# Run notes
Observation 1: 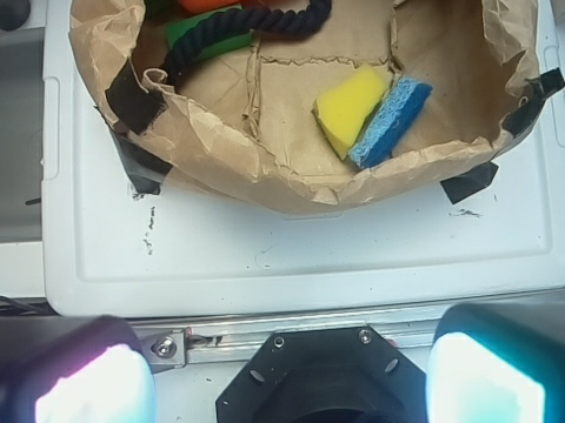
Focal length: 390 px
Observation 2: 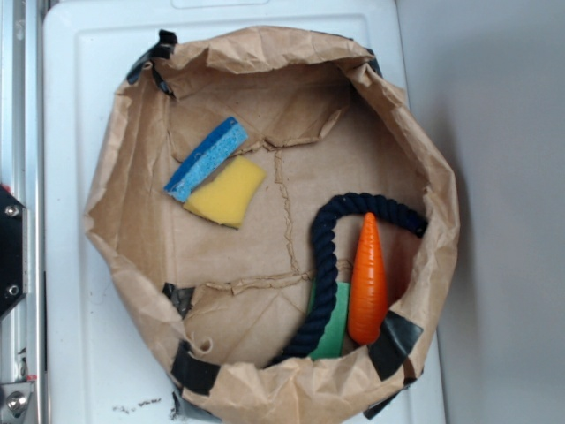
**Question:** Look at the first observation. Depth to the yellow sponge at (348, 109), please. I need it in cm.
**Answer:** I'd say 27.5 cm.

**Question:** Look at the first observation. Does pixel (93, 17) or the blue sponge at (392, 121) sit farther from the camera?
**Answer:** The blue sponge at (392, 121), by depth.

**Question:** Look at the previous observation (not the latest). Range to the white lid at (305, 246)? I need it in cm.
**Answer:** Close to 29.2 cm.

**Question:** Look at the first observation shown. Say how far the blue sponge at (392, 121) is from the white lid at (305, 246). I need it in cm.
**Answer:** Roughly 10.9 cm.

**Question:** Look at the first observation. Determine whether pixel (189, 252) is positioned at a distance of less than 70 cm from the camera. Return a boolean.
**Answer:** true

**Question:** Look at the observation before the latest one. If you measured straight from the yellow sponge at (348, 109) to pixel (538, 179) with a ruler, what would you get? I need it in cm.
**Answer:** I'd say 16.1 cm.

